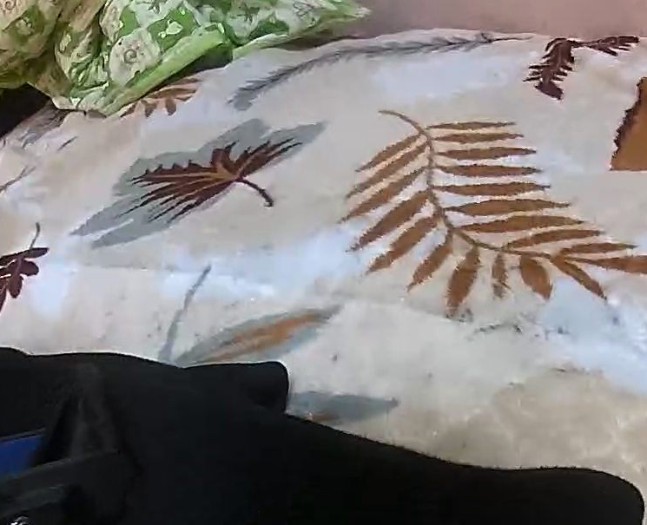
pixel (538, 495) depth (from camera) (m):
0.12
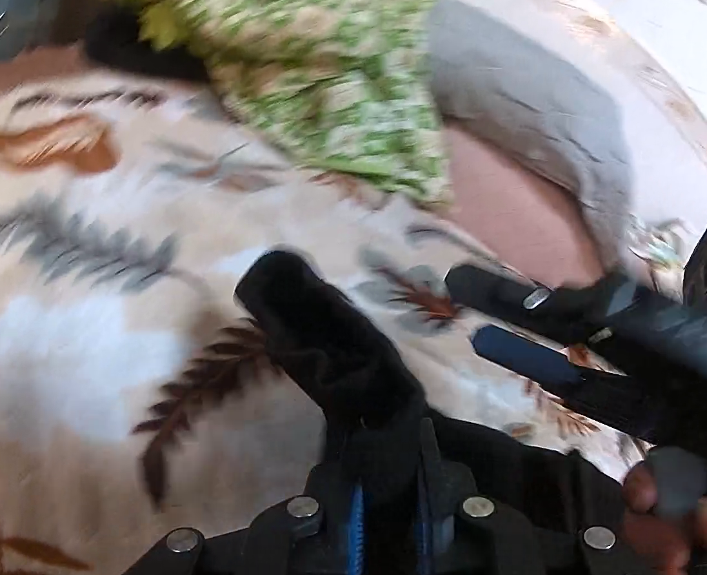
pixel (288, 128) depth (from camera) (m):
0.50
